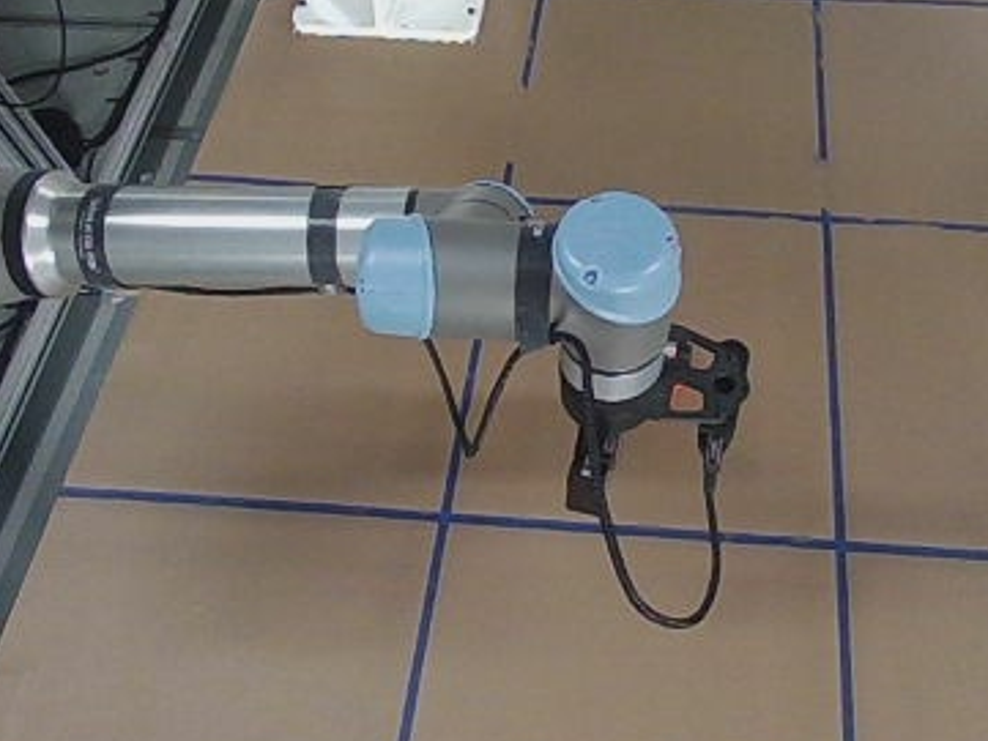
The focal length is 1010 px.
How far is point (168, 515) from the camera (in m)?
1.03
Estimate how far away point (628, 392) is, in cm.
68.7
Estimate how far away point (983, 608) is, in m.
0.98
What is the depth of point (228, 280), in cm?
73.5
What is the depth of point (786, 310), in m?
1.17
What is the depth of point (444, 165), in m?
1.28
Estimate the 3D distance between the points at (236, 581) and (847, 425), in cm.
63.8
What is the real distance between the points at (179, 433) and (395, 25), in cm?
62.1
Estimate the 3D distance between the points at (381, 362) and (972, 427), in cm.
64.8
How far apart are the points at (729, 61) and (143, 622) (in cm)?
95.6
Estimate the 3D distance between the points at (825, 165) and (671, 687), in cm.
65.3
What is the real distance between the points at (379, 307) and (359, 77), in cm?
84.3
